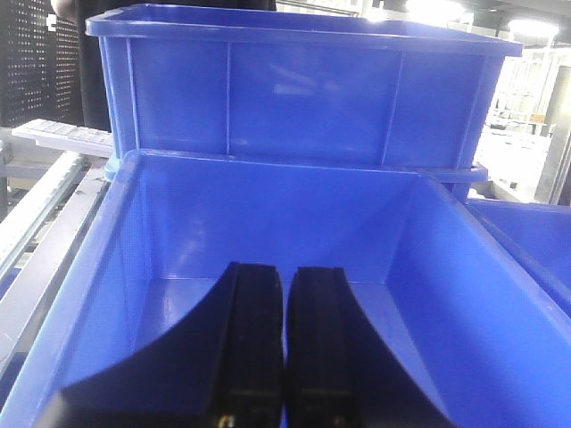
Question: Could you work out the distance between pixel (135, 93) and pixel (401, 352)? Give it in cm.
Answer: 40.6 cm

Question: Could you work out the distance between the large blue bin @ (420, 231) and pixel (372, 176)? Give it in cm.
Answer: 8.2 cm

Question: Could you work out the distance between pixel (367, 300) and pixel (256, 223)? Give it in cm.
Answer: 17.1 cm

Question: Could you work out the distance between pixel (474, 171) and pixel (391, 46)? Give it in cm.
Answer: 20.5 cm

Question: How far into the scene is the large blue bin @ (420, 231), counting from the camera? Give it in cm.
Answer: 50.9 cm

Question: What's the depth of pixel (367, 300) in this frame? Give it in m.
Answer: 0.556 m

